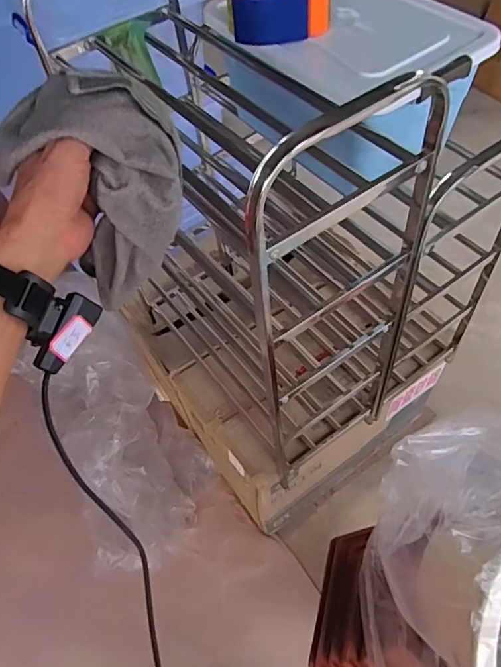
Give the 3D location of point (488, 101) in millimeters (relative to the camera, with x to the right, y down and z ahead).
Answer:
(1100, -1073, 2351)

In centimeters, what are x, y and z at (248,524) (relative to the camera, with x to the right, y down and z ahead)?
(-0.5, 52.3, 134.7)

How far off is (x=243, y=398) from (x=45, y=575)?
801 mm

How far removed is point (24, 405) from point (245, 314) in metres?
0.886

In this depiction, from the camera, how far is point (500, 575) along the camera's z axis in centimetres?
41.0

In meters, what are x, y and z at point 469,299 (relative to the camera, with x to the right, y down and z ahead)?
(0.447, -0.068, 1.023)

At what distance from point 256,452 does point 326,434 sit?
15.5 centimetres

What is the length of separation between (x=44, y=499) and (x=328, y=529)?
84.4 centimetres

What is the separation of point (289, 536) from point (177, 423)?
0.453 metres

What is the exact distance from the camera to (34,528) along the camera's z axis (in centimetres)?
143.9

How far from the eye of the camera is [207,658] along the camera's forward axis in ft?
3.907

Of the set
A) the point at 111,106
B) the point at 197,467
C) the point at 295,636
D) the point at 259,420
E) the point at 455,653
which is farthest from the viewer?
the point at 197,467

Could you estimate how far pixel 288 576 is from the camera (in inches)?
49.84

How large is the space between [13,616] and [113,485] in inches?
16.87

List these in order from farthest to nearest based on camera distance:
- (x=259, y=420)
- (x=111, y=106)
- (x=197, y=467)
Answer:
(x=197, y=467), (x=259, y=420), (x=111, y=106)

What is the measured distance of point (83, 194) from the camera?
0.394 meters

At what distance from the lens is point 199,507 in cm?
136.6

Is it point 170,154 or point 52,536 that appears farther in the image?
point 52,536

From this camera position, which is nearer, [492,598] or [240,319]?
[492,598]

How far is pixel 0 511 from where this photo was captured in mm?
1469

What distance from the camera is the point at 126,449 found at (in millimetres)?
1372

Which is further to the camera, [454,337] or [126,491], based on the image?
[126,491]

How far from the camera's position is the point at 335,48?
745 mm
